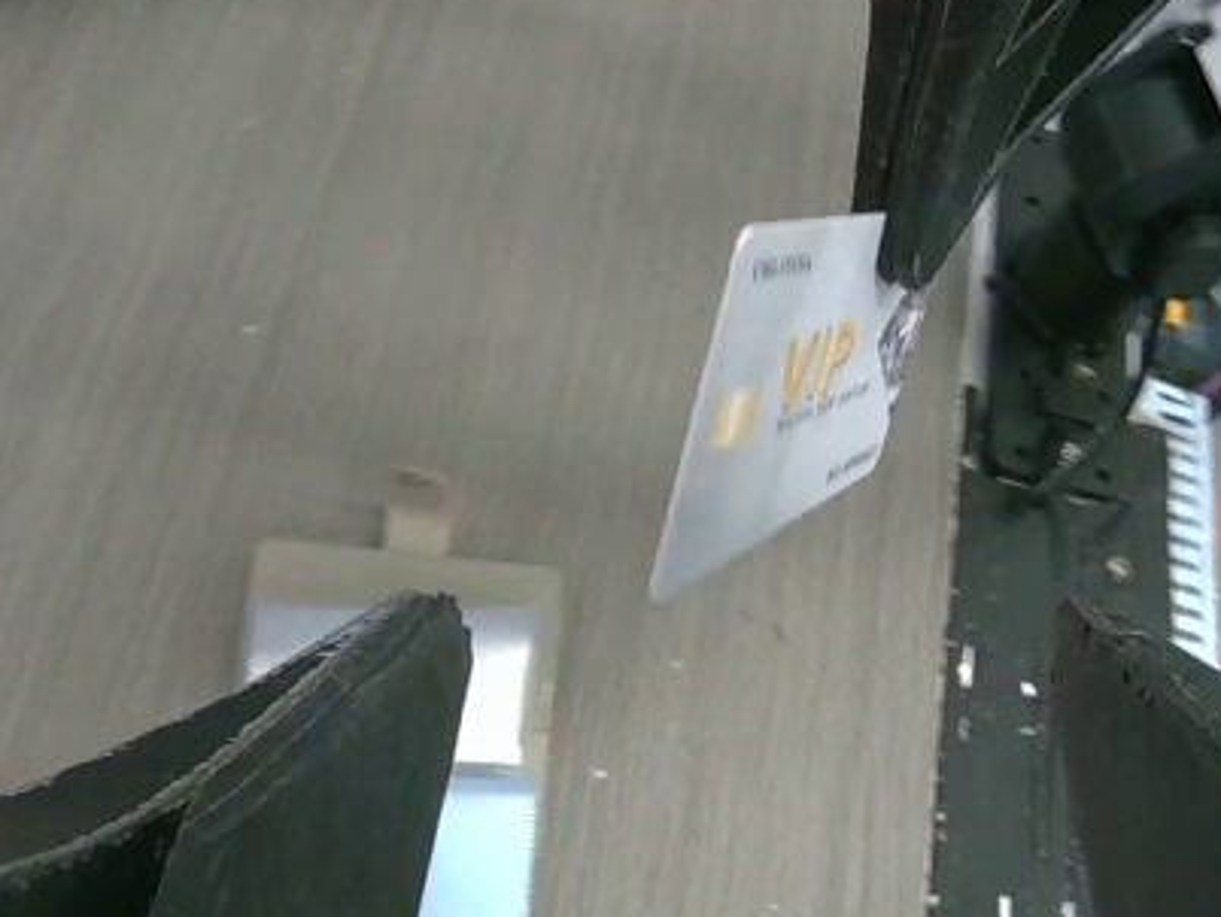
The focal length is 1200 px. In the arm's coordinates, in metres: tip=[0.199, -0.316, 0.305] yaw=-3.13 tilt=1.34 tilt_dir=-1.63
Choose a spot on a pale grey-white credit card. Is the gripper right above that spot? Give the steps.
Pale grey-white credit card: at (815, 341)
Going straight down, the gripper lands at: (524, 882)
Offset right in the picture ≈ 0.013 m
Offset up in the picture ≈ 0.048 m
Picture right, in the arm's axes = (cos(yaw), sin(yaw)) = (cos(-3.13), sin(-3.13)) = (-1.000, -0.012)
Picture up, in the arm's axes = (-sin(yaw), cos(yaw)) = (0.012, -1.000)
Move = offset right × picture right + offset up × picture up = 0.013 × (-1.000, -0.012) + 0.048 × (0.012, -1.000) = (-0.012, -0.048) m
Goal = tip + move = (0.199, -0.316) + (-0.012, -0.048) = (0.187, -0.364) m
Distance to move = √((-0.012)² + (-0.048)²) = 0.049 m
Lined up (within 0.02 m)? 0.049 ≥ 0.02, so no
